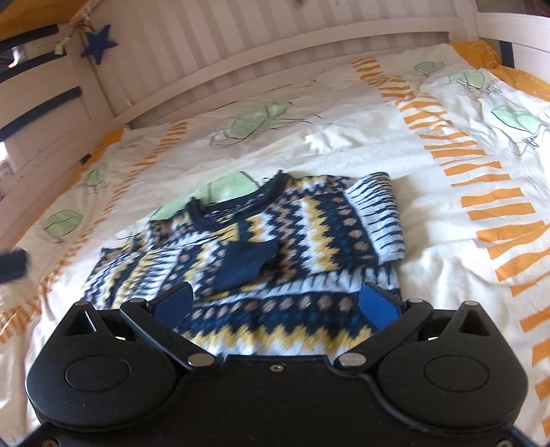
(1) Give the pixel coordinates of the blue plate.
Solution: I can't find the blue plate in this picture.
(2) Compute the depth of the sweater near <261, 240> in camera coordinates. (in millimetres)
Solution: Somewhere near 291 mm.
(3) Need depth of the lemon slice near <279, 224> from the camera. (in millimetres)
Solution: I can't spot any lemon slice.
